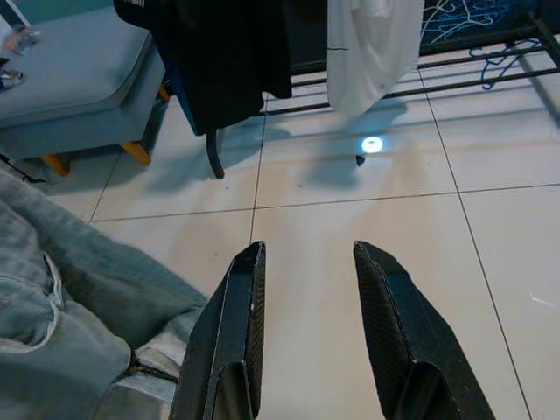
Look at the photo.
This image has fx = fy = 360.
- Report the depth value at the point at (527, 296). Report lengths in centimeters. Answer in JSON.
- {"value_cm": 74.9}
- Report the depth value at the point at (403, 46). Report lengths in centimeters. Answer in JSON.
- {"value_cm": 88.0}
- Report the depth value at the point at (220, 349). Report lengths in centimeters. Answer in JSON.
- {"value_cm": 6.9}
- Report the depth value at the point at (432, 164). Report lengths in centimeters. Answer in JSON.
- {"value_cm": 98.8}
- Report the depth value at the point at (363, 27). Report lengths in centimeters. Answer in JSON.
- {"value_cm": 72.0}
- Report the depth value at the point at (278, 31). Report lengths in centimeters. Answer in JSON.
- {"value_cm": 88.2}
